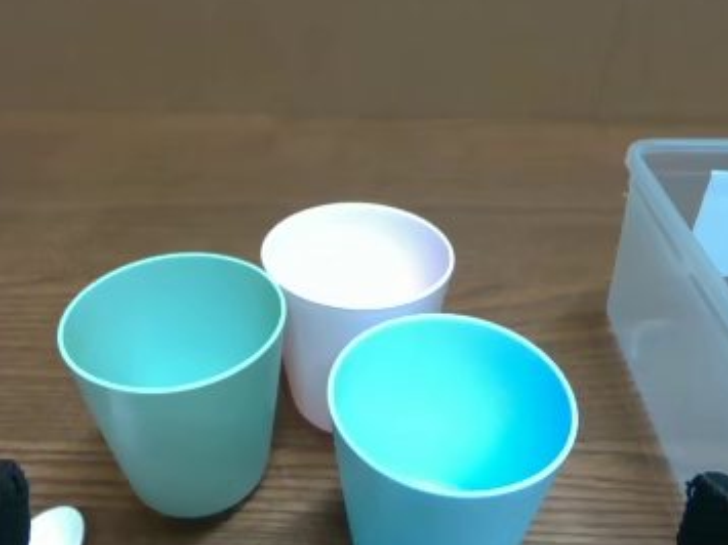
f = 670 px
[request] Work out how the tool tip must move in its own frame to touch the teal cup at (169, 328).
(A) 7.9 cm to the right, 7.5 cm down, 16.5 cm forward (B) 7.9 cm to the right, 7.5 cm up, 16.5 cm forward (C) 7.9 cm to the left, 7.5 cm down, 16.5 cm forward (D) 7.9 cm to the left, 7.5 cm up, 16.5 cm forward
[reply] (C)
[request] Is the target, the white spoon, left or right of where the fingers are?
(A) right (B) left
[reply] (B)
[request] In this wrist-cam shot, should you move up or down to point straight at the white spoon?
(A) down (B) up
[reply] (A)
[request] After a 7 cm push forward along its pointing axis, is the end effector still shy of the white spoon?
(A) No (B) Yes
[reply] (B)
